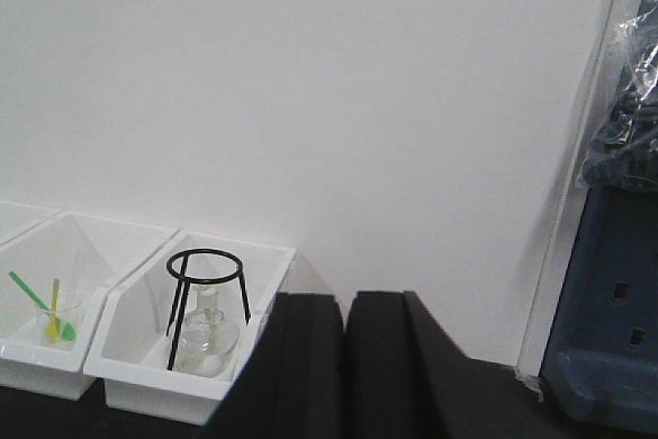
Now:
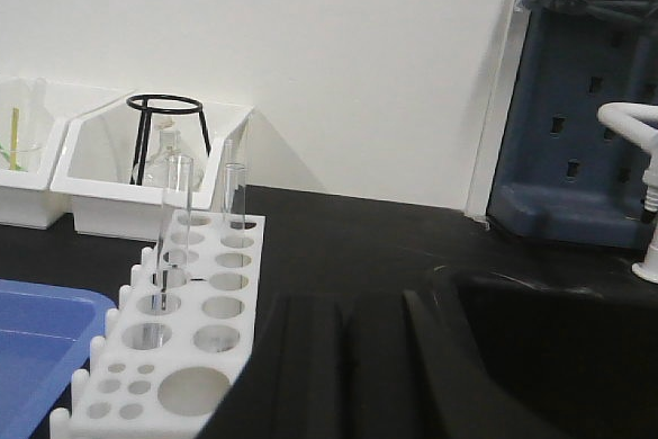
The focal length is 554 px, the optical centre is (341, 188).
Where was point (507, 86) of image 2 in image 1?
[566, 245]
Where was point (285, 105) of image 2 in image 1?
[328, 249]
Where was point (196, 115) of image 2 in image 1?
[235, 281]
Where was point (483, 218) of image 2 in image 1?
[535, 383]
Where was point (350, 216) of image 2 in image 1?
hidden
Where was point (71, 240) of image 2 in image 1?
[100, 418]
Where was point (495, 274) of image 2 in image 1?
out of view
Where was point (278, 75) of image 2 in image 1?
[322, 220]
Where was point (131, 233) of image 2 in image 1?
[160, 412]
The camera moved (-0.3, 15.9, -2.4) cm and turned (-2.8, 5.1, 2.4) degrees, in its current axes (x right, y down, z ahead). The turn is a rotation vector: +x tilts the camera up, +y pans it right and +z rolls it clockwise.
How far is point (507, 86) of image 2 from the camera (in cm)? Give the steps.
Same point in image 1: (566, 245)
Lens distortion: small
Without the rotation = (566, 245) rotated by (2.8, -5.1, -2.4) degrees = (511, 208)
Shift in y = 208 - 86 = 122 px
Pixels from centre = 208 - 188 = 20 px
Depth = (focal length · move down - pixels from centre · move ahead) / shift = (554 · 15.9 - 20 · (-2.4)) / 122 = (8808.6 - (-48)) / 122 = 8856.6 / 122 = 72.6 cm
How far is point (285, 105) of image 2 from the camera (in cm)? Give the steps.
Same point in image 1: (328, 249)
Lens distortion: small
Without the rotation = (328, 249) rotated by (2.8, -5.1, -2.4) degrees = (281, 224)
Shift in y = 224 - 105 = 119 px
Pixels from centre = 224 - 188 = 36 px
Depth = (focal length · move down - pixels from centre · move ahead) / shift = (554 · 15.9 - 36 · (-2.4)) / 119 = (8808.6 - (-86.4)) / 119 = 8895 / 119 = 74.7 cm
